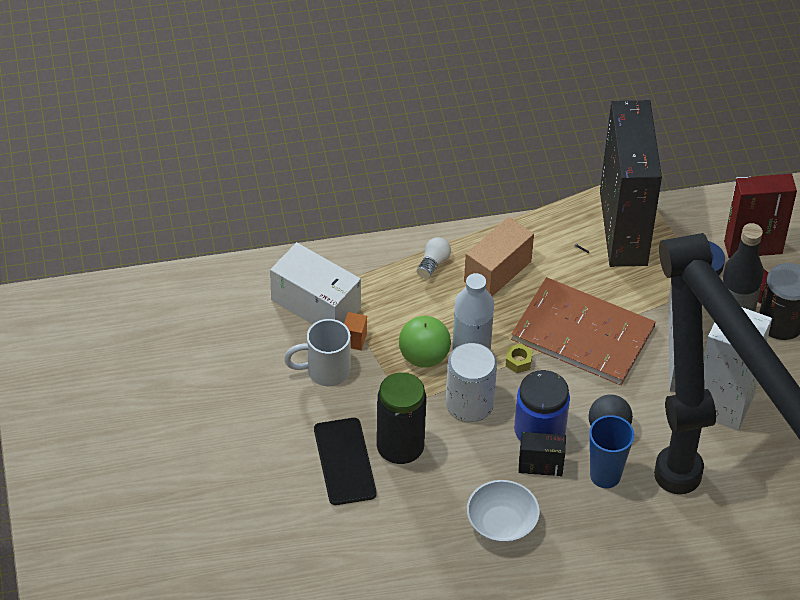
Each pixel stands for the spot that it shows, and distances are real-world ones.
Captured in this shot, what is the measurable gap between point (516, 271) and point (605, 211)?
18.5cm

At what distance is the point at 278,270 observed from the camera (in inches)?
143.92

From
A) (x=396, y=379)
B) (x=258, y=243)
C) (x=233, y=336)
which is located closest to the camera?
(x=396, y=379)

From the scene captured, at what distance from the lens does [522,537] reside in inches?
134.39

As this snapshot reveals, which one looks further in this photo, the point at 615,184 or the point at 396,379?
the point at 615,184

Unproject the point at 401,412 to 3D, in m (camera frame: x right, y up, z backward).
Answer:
(0.002, -0.164, -3.422)

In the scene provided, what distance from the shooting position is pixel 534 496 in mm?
3454

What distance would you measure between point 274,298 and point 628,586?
0.741m

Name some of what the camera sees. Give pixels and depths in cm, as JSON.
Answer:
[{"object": "phone", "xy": [345, 461], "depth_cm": 352.0}]

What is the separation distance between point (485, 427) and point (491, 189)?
1580mm

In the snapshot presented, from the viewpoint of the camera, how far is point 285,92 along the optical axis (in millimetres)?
5259

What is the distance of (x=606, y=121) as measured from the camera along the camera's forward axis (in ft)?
17.130

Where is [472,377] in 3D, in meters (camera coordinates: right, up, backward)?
(0.108, -0.116, -3.494)

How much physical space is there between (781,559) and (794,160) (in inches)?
74.04

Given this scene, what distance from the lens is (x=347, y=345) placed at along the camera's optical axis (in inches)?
140.26

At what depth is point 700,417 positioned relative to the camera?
11.051 ft

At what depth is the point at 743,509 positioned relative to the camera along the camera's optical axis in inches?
137.35

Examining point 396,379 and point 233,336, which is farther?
point 233,336
